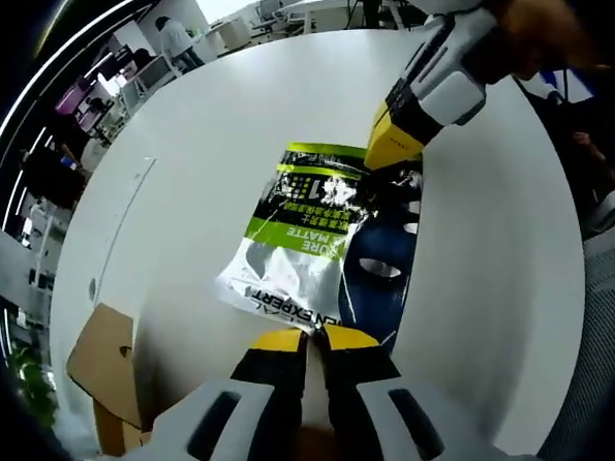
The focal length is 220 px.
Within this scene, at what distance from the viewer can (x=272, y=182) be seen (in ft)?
0.592

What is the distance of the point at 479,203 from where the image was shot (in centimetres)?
12.4

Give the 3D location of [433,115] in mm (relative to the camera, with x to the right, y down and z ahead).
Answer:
(62, -58, 85)

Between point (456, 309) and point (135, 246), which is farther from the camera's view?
point (135, 246)

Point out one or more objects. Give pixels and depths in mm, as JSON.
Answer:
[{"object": "white round tabletop", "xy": [194, 159], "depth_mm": 237}, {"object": "glossy green-silver-navy soft pouch", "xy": [308, 237], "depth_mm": 148}]

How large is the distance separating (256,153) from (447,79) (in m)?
0.179

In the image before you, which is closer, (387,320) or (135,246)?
(387,320)

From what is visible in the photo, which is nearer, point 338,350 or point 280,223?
point 338,350

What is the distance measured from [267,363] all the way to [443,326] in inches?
4.00

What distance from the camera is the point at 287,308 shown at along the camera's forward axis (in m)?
0.132

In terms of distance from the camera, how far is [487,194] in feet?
0.407

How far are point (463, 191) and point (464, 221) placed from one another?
26mm

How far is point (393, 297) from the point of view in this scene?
0.118 meters

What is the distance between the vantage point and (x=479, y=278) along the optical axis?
0.347 feet

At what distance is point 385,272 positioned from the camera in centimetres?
12.5

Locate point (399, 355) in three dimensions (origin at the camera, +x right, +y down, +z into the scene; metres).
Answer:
(0.053, 0.073, 0.104)

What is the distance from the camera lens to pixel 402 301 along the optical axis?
11.6 cm

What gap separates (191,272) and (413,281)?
0.171 meters
